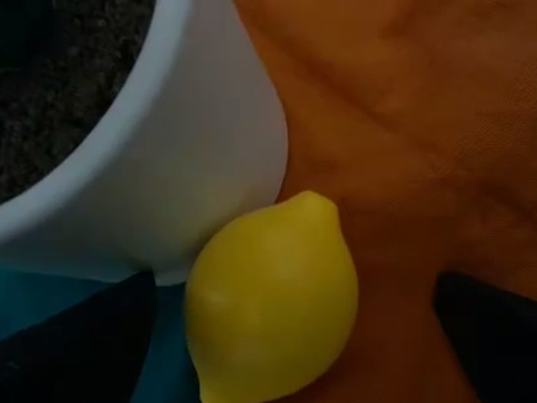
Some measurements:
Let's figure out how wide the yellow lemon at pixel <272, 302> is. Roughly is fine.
About 4cm
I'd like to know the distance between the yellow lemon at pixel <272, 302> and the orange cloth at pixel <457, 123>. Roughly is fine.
About 7cm
